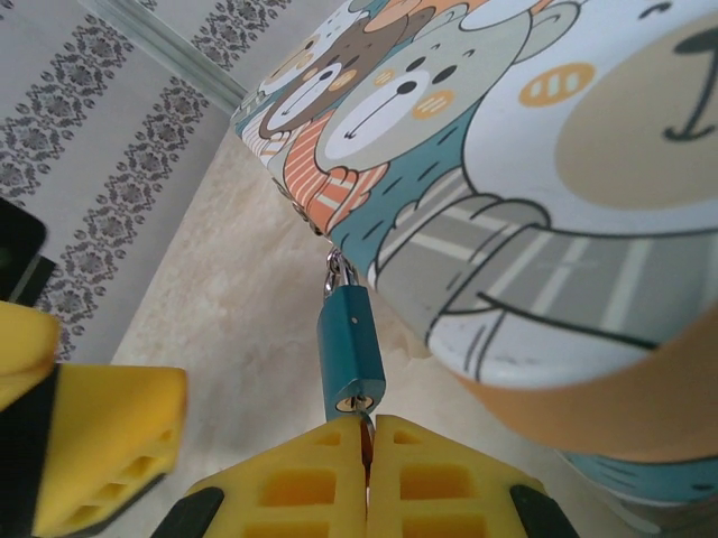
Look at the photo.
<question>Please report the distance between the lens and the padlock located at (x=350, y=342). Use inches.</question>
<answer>3.7 in</answer>
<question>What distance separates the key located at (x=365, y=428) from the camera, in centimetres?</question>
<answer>8.3 cm</answer>
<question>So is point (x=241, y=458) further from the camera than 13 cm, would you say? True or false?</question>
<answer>true</answer>
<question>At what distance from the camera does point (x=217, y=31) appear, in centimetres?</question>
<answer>67.5 cm</answer>
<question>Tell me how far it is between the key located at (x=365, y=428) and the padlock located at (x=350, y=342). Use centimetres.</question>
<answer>1.8 cm</answer>
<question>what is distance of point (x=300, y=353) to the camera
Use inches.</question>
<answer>9.2 in</answer>
